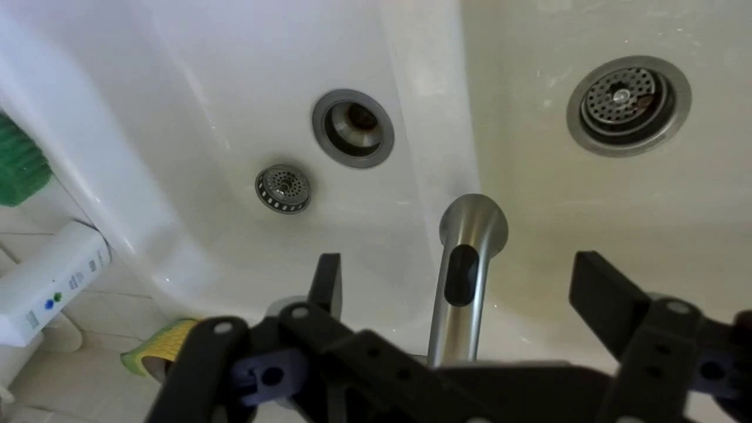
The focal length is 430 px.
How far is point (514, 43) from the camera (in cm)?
43.9
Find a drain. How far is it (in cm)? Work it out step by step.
Pixel: (283, 188)
Opposite edges: (255, 189), (309, 189)
Apparent size = 309 - 255 = 54 px
Real size: about 8.4 cm
Distance from the camera = focal length * real size / apparent size = 430 * 8.4 / 54 = 66.9 cm
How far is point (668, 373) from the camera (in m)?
0.085
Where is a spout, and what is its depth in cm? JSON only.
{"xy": [473, 230], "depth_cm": 30.7}
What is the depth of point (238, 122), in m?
0.606
